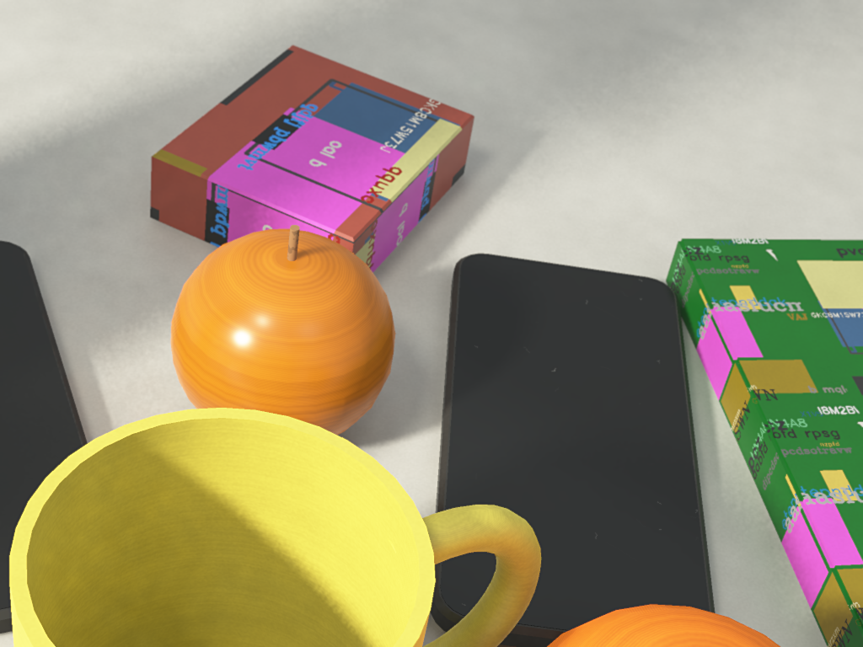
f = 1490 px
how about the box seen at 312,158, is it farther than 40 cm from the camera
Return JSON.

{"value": true}

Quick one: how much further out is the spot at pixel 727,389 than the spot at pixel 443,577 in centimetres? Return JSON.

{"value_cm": 7.2}

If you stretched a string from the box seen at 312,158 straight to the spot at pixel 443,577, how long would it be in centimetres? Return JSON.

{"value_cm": 16.1}

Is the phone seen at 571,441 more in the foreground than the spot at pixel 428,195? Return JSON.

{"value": true}

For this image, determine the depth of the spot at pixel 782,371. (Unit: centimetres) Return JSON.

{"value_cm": 44.5}

